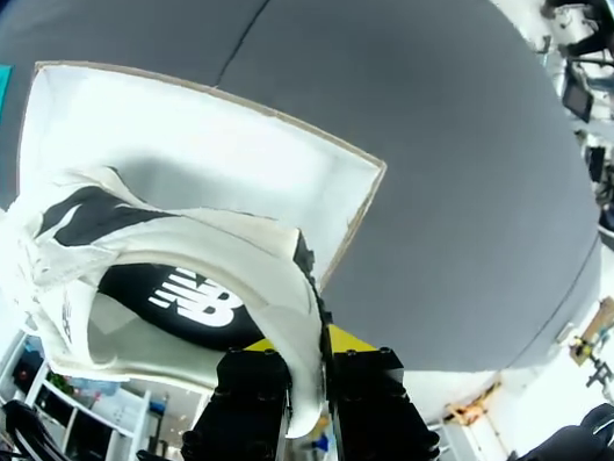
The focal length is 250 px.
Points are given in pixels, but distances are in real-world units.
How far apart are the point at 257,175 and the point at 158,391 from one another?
8.189ft

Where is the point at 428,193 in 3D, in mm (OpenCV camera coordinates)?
(157, -49, 287)

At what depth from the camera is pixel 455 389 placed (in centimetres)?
227.2

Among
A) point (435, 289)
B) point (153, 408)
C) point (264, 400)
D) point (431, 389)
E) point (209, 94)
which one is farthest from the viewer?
point (431, 389)

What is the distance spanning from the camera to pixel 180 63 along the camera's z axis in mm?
195

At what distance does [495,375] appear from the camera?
2405 mm

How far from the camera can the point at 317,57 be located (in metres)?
0.212

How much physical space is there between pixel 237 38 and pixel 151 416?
3.153 meters

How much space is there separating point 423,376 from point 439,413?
175.1cm

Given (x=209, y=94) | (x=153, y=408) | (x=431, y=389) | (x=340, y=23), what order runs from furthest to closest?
(x=431, y=389)
(x=153, y=408)
(x=340, y=23)
(x=209, y=94)

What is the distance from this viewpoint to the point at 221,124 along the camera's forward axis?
22.9cm

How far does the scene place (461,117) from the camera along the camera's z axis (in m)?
0.248

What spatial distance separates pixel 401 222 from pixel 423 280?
0.116 metres

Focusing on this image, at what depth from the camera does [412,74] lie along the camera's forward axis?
0.224 meters

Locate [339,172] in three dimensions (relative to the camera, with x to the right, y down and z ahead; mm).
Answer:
(35, -64, 262)

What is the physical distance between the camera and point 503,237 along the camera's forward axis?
1.096 ft

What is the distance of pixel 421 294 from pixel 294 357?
0.334 m

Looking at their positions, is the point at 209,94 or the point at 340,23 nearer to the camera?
the point at 209,94

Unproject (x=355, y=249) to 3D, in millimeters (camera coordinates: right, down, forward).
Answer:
(62, 24, 308)

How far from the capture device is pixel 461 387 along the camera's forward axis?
7.476ft

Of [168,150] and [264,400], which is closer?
[264,400]

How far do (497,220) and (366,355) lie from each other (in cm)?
38.1

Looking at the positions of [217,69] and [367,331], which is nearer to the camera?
[217,69]
